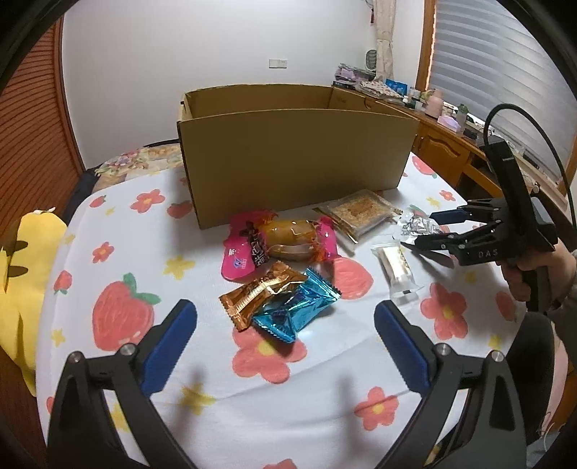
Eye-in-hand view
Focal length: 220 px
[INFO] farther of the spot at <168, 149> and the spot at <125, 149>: the spot at <125, 149>
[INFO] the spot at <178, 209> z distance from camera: 25.9 centimeters
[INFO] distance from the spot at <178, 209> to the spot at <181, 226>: 3.6 centimeters
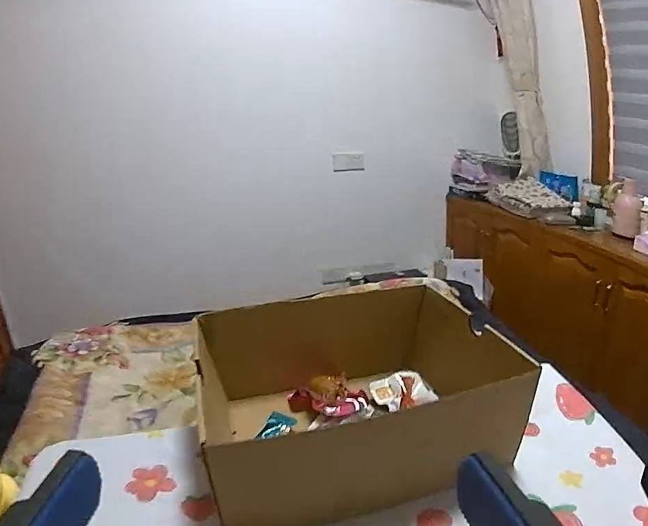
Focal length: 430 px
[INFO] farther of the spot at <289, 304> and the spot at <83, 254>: the spot at <83, 254>
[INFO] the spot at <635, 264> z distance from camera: 119.5 centimeters
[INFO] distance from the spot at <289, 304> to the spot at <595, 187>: 183.4 centimeters
